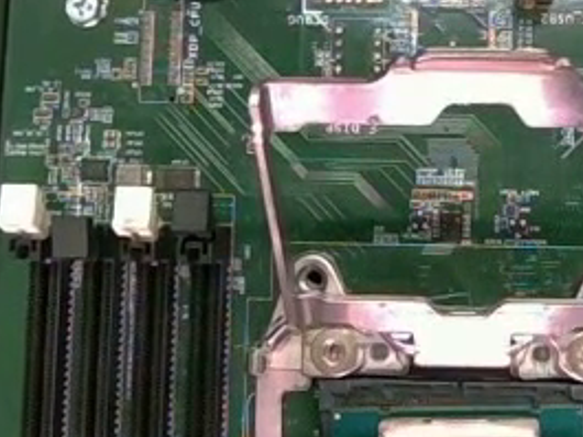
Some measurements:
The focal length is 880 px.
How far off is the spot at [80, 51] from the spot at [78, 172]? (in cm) 2.4 centimetres
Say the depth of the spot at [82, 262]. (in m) 0.170 metres
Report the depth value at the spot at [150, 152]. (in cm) 17.3 centimetres
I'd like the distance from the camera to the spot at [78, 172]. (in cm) 17.5 centimetres
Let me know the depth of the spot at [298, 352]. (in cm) 16.5 centimetres
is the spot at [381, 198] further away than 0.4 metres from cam no
